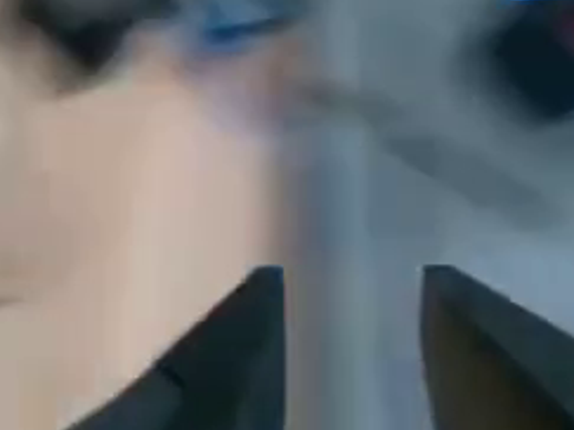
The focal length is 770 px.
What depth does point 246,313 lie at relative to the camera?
86 mm

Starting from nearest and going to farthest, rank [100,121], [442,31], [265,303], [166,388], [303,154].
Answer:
[166,388], [265,303], [100,121], [303,154], [442,31]

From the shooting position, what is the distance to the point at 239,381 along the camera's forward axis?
71 millimetres

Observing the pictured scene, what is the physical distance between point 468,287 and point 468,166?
8.300ft

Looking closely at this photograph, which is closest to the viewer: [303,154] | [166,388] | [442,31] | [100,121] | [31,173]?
[166,388]

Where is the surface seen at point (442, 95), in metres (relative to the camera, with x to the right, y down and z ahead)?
(0.539, -0.416, 2.631)

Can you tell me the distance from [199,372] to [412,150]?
231.4 centimetres

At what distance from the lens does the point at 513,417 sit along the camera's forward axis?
0.076m

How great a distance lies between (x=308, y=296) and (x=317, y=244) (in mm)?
47

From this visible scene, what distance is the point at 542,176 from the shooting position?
9.571 ft

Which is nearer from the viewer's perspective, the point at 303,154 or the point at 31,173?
the point at 31,173

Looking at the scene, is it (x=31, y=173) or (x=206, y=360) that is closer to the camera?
(x=206, y=360)

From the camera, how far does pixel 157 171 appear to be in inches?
19.95

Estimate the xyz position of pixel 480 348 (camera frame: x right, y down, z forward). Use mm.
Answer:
(21, 14, 83)

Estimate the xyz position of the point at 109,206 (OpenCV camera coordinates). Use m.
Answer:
(-0.110, -0.006, 0.470)

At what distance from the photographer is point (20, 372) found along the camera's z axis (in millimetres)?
392

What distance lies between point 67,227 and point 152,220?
62 millimetres

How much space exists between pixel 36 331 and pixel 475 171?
2.307 m

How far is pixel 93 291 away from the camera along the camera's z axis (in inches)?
17.32

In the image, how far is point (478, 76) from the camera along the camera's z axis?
2798 millimetres

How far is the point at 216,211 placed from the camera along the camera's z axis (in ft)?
1.741

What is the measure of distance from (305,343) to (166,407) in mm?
461
